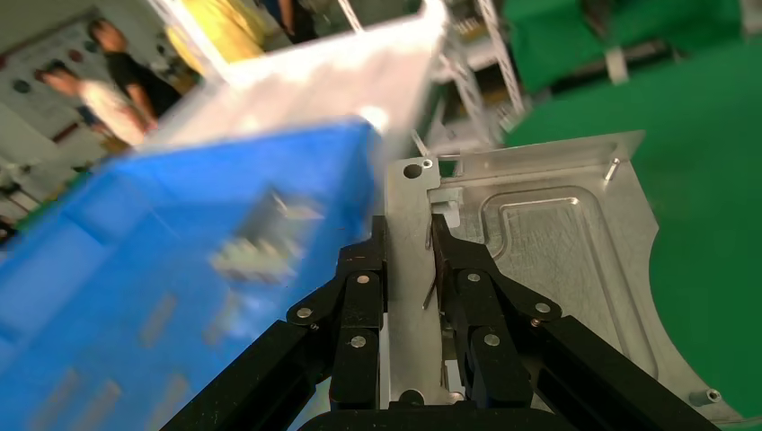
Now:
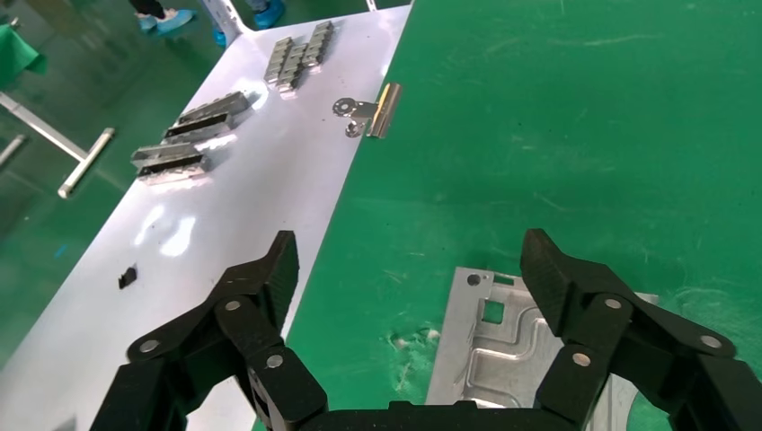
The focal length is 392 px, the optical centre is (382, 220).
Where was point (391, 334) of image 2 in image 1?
out of view
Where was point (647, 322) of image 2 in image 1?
on the gripper
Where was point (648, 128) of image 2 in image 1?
[742, 358]
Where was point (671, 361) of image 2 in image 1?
on the gripper
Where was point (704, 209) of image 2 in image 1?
out of view
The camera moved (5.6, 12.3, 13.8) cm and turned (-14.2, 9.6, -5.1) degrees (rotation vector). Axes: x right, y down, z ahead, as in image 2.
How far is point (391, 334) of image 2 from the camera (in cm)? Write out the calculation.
In image 1: out of view, so can't triangulate
Depth ≈ 25.9 cm
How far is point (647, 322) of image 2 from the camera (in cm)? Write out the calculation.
In image 1: it moves with the camera, so can't triangulate
Depth ≈ 10.4 cm
